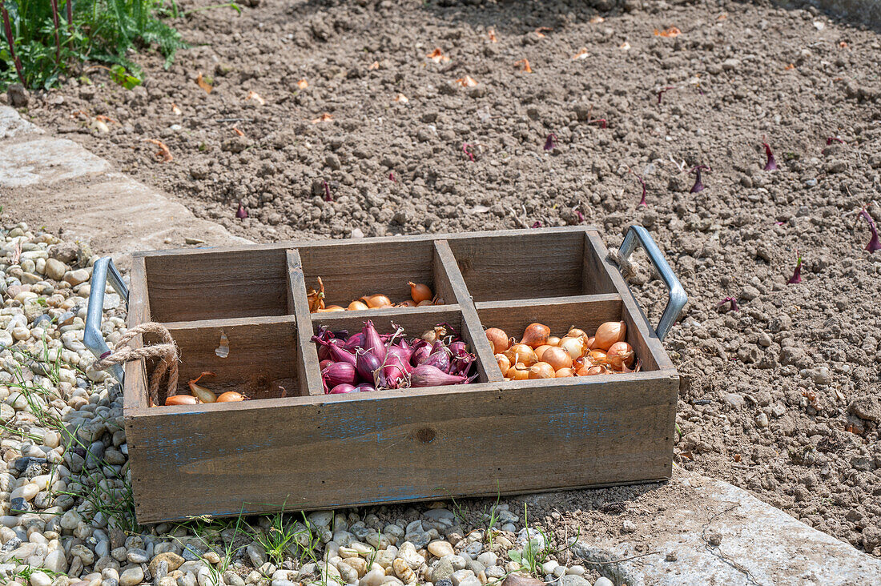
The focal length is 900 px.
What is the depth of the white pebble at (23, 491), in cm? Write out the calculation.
Endpoints: (10, 498), (39, 488)
True span ≈ 9.7 cm
Apparent span = sqrt((39 - 10)^2 + (498 - 488)^2) = 31 px
Depth = focal length * true span / apparent span = 900 * 9.7 / 31 = 281.6 cm
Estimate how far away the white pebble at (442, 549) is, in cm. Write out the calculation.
Endpoints: (427, 549), (453, 549)
True span ≈ 7.4 cm
Apparent span = 453 - 427 = 26 px
Depth = focal length * true span / apparent span = 900 * 7.4 / 26 = 256.2 cm
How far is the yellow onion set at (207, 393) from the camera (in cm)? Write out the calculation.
Endpoints: (165, 402), (246, 397)
True span ≈ 25.7 cm
Apparent span = sqrt((246 - 165)^2 + (402 - 397)^2) = 81 px
Depth = focal length * true span / apparent span = 900 * 25.7 / 81 = 285.6 cm
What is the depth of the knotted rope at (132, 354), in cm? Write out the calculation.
Endpoints: (112, 352), (175, 393)
True span ≈ 22.5 cm
Apparent span = sqrt((175 - 112)^2 + (393 - 352)^2) = 75 px
Depth = focal length * true span / apparent span = 900 * 22.5 / 75 = 270.0 cm
